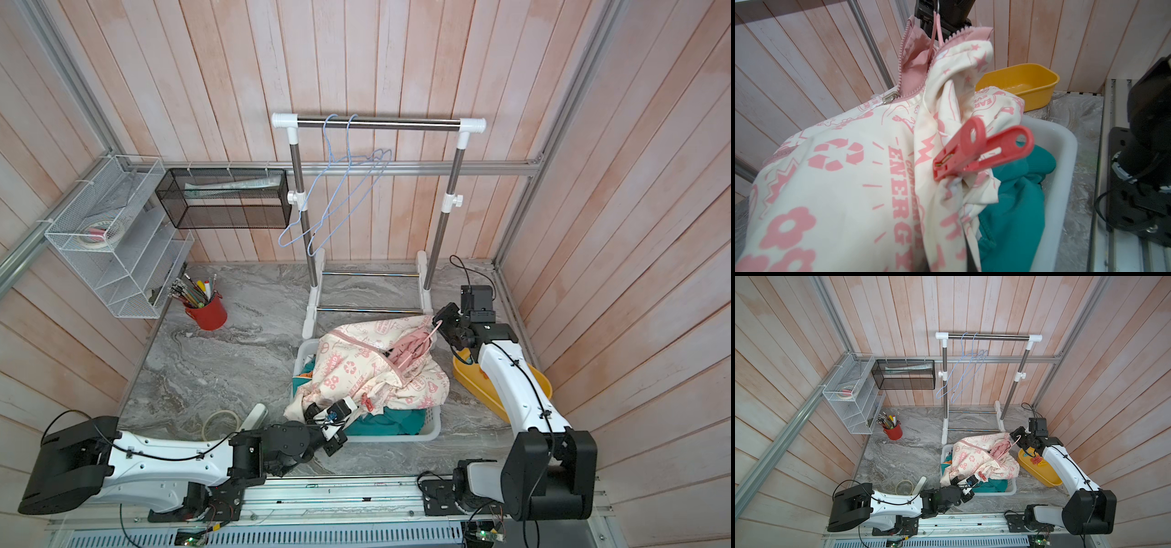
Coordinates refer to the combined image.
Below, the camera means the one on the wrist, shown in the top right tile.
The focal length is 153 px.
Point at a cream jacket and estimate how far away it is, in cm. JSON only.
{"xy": [840, 188], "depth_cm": 7.8}
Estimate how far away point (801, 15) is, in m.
0.447
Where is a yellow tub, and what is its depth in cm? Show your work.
Position in the image: (1029, 82)
Edges: (993, 71), (1052, 96)
Span in pixels = √((1052 - 993)² + (96 - 71)²) = 64 px
Physical span ≈ 18.4 cm
Depth = focal length · physical span / span in pixels = 153 · 18.4 / 64 = 44.0 cm
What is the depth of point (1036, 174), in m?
0.177
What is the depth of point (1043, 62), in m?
0.496
